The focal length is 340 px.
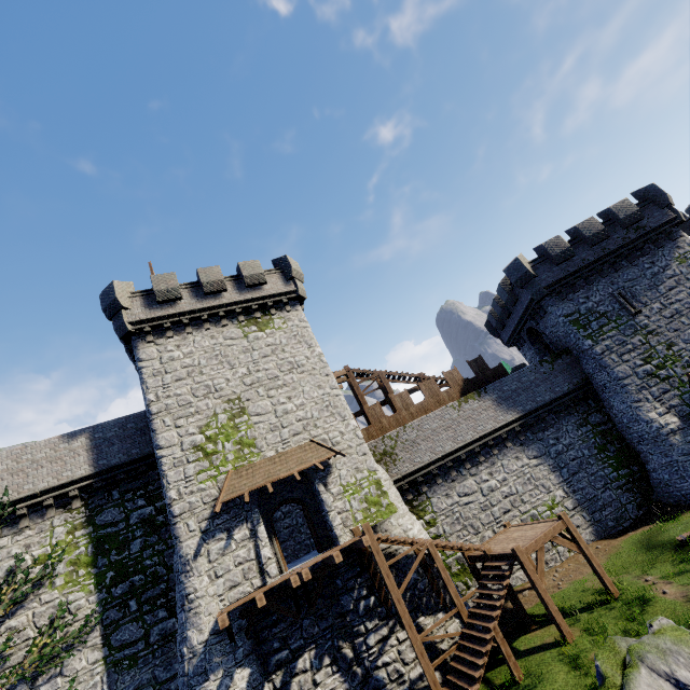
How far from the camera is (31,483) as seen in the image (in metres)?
16.4

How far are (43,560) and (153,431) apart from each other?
7.02m

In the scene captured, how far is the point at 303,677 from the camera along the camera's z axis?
1328 centimetres

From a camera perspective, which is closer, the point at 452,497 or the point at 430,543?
the point at 430,543

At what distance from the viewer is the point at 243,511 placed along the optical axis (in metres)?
15.6

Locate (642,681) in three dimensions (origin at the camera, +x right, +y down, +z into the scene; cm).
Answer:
(774, 878, 899)

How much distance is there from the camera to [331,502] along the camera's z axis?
16547mm

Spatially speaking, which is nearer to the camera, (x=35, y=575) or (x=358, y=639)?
(x=358, y=639)

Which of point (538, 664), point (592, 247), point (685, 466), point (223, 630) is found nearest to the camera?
point (538, 664)

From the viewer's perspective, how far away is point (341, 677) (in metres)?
13.4

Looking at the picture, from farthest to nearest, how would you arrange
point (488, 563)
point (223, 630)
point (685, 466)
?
point (685, 466) → point (488, 563) → point (223, 630)

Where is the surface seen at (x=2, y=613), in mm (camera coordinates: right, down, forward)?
(-13922, 10940, 14031)

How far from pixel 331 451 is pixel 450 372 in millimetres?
10724

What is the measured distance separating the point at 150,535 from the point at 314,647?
30.2 feet

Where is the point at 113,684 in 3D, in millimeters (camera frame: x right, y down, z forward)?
(-9369, 13736, 13977)

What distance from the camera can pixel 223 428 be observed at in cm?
1738

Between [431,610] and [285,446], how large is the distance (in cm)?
965

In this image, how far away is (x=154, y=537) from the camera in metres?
16.8

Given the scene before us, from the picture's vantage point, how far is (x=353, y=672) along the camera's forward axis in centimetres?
1362

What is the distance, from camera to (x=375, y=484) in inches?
696

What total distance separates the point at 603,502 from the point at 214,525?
21.3 meters

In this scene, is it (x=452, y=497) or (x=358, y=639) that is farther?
(x=452, y=497)

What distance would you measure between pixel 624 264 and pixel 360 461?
71.4 ft
